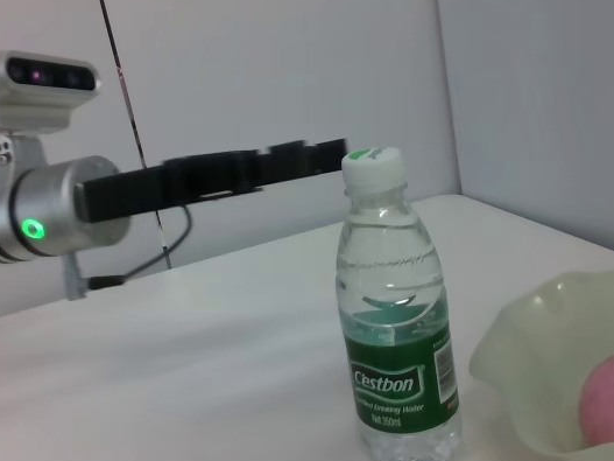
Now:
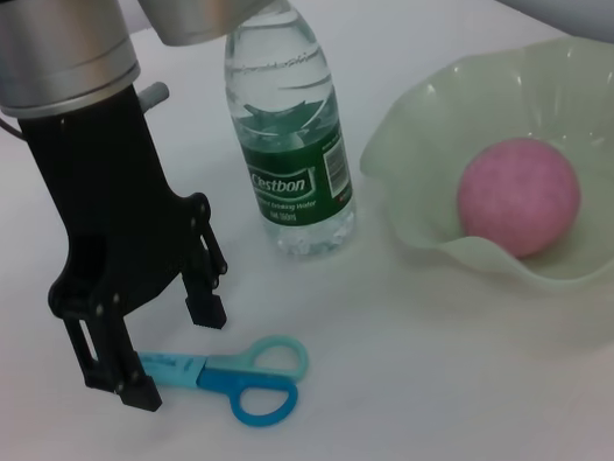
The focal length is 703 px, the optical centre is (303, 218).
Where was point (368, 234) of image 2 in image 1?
[476, 451]
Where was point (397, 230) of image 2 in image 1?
[522, 437]
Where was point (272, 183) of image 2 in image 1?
[377, 381]
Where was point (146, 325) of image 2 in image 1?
out of view
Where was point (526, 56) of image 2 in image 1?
out of view
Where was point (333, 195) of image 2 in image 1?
[442, 400]
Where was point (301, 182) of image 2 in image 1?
[409, 382]
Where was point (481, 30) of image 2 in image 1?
[568, 262]
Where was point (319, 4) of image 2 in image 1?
hidden
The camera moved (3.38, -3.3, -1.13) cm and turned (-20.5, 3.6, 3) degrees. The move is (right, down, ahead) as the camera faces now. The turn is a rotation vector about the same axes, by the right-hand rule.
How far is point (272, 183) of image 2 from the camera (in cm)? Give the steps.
In image 1: (377, 381)
Lens distortion: small
With the camera's turn undone = (377, 381) rotated by (20.5, -3.6, -3) degrees = (333, 123)
Shift in x = 333 - 272 = 61 px
Pixels from centre = 333 - 303 = 30 px
Depth = (focal length * move right - pixels from centre * move ahead) / shift = (703 * 3.38 - 30 * (-1.13)) / 61 = (2376.14 - (-33.9)) / 61 = 2410.04 / 61 = 39.5 cm
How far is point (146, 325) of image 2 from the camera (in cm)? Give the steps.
In image 1: out of view, so can't triangulate
Depth ≈ 41.8 cm
